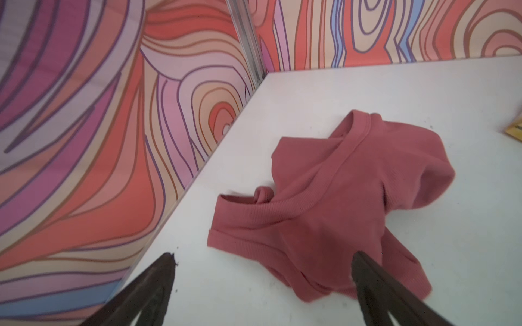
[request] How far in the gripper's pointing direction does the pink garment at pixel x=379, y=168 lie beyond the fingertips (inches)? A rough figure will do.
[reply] 3
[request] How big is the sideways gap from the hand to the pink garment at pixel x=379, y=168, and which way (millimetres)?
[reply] 100 to the right
